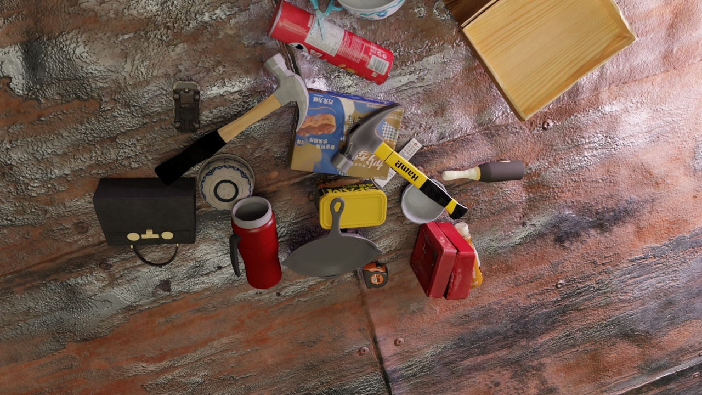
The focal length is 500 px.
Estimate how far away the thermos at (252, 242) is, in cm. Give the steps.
Opposite edges: (249, 196), (260, 289)
Real size across the line of sight ≈ 18.9 cm
Size in pixels = √((260 − 249)² + (289 − 196)²) = 94 px
Depth = focal length × real size / size in pixels = 500 × 18.9 / 94 = 100.5 cm
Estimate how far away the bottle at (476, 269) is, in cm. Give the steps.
Opposite edges: (461, 222), (478, 286)
Real size across the line of sight ≈ 15.8 cm
Size in pixels = √((478 − 461)² + (286 − 222)²) = 66 px
Depth = focal length × real size / size in pixels = 500 × 15.8 / 66 = 119.7 cm
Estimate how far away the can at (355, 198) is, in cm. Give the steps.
Opposite edges: (315, 203), (387, 203)
Real size across the line of sight ≈ 14.8 cm
Size in pixels = 387 − 315 = 72 px
Depth = focal length × real size / size in pixels = 500 × 14.8 / 72 = 102.8 cm
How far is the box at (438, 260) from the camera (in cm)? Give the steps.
Opposite edges: (446, 222), (447, 299)
Real size across the line of sight ≈ 17.3 cm
Size in pixels = √((447 − 446)² + (299 − 222)²) = 77 px
Depth = focal length × real size / size in pixels = 500 × 17.3 / 77 = 112.3 cm
